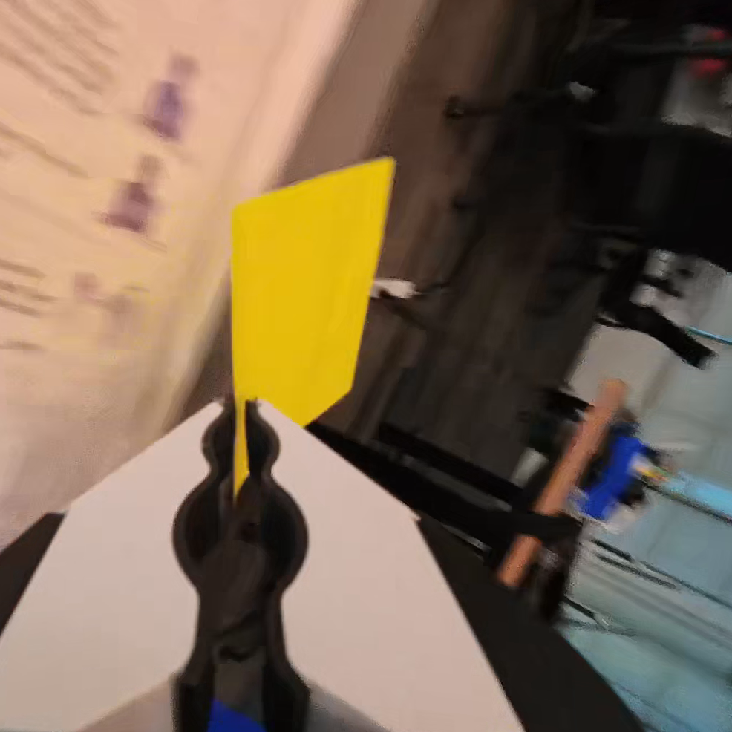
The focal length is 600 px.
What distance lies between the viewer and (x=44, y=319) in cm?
14.8

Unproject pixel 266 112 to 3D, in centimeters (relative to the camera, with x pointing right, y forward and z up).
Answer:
(-3.5, 20.2, 7.8)

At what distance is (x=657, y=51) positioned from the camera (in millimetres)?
1847

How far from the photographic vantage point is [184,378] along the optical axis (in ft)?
0.684

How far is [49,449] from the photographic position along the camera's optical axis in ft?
0.533

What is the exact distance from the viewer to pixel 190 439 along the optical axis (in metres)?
0.109

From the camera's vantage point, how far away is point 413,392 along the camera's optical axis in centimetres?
263.0

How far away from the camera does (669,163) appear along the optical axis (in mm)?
1875

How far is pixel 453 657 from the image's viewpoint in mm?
71

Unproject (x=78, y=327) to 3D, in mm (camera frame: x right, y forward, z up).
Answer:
(-82, 159, 10)

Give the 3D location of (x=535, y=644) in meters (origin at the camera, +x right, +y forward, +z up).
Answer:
(0.020, 0.076, -0.035)

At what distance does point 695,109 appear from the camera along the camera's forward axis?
104.75 inches
